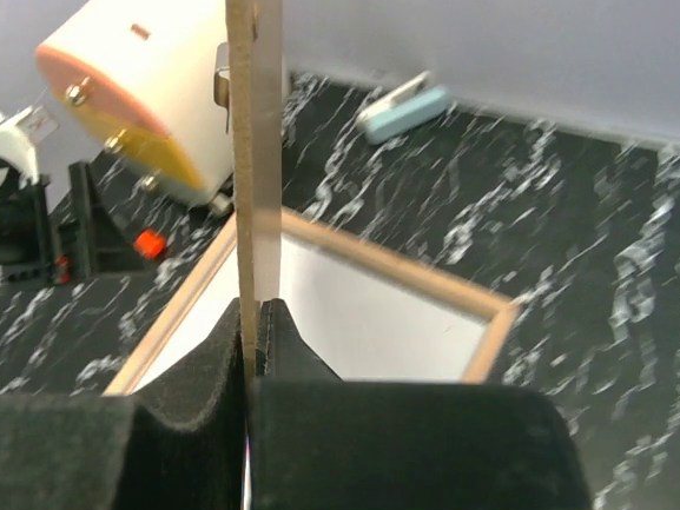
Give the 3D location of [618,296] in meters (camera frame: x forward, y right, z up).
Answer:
(0.492, 0.250, -0.037)

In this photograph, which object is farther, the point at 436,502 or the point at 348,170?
the point at 348,170

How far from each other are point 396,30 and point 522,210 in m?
0.264

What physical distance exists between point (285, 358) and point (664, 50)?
0.542 metres

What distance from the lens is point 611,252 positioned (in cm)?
51.4

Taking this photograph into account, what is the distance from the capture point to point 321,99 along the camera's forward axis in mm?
707

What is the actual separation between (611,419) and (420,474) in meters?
0.482

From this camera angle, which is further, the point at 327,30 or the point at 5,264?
the point at 327,30

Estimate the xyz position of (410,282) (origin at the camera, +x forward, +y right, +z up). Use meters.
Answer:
(0.533, 0.070, -0.027)

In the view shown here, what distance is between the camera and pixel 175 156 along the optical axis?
0.501 m

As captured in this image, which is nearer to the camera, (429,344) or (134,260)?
(134,260)

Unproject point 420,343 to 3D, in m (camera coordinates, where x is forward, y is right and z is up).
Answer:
(0.504, 0.075, -0.085)

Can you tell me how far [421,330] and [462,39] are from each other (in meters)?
0.331

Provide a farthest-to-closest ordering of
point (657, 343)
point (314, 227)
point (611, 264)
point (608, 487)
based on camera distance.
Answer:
1. point (314, 227)
2. point (611, 264)
3. point (657, 343)
4. point (608, 487)

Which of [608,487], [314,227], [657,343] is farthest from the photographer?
[314,227]

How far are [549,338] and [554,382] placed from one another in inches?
1.58

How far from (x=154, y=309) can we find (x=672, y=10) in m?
0.592

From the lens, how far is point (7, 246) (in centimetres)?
38.0

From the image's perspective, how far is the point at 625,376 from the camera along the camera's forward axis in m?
0.458

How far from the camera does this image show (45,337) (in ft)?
2.027

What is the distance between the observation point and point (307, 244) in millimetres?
590

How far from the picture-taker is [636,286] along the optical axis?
19.37 inches

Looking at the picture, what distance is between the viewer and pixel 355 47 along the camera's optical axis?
680 mm
